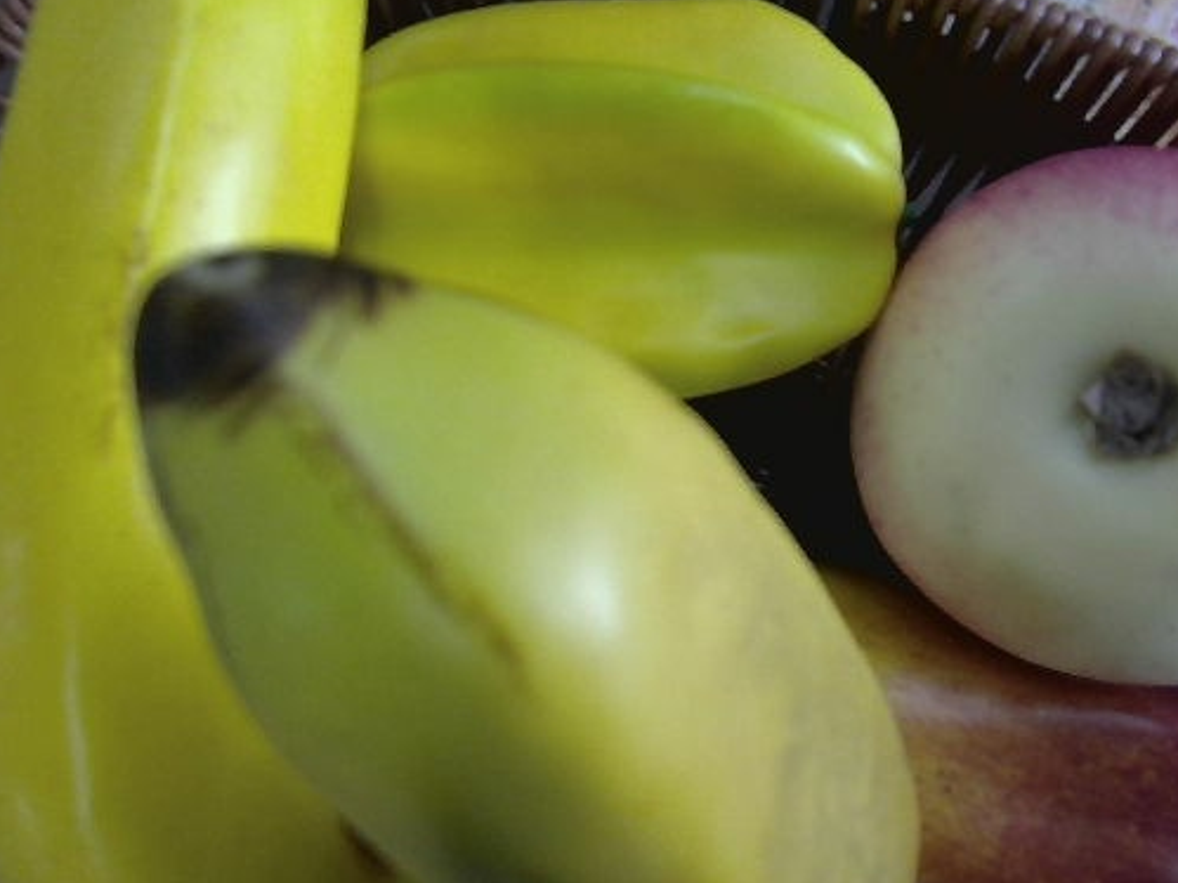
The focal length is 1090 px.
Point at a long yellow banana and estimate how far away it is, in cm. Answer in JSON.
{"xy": [506, 596], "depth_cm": 8.7}
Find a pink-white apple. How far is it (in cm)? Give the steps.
Location: (1136, 423)
Edges: (1134, 149), (1134, 681)
Span in the image = 681 - 149 = 532 px
True span ≈ 7.5 cm
Depth = focal length × true span / span in the image = 1090 × 7.5 / 532 = 15.4 cm
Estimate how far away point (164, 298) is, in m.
0.094
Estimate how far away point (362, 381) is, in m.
0.089
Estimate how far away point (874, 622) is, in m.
0.177
